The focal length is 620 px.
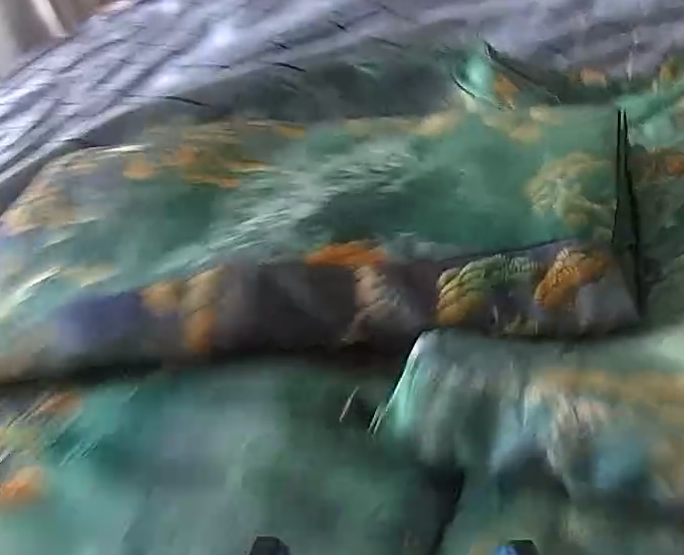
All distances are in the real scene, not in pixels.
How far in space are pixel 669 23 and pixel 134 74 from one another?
22.12 inches

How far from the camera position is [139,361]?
242mm

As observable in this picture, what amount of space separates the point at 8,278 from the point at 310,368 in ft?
0.618

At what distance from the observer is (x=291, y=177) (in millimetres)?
295

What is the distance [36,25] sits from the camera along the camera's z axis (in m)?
1.990

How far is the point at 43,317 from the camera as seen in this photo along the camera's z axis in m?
0.261

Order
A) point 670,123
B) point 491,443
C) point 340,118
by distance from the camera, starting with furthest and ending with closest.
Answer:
1. point 340,118
2. point 670,123
3. point 491,443

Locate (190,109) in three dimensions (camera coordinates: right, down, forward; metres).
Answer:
(-0.110, -0.125, 0.431)

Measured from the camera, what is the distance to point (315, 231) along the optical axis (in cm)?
24.5

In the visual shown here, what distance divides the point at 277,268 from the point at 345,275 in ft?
0.088

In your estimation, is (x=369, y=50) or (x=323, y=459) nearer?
(x=323, y=459)

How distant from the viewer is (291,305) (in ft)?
0.734

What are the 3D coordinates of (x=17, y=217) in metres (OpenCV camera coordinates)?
(-0.199, -0.044, 0.344)

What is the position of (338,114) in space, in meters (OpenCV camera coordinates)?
(-0.003, -0.098, 0.363)

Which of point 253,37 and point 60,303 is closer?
point 60,303

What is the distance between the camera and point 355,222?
0.244 meters

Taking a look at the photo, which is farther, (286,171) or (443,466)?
(286,171)

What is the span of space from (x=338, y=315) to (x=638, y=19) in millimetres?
440

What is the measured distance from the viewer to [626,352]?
0.567 ft

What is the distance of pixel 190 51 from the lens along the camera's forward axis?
2.205 ft

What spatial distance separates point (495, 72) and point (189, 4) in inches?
29.21

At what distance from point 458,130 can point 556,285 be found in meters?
0.113

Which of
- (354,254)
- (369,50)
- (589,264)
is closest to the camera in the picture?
(589,264)
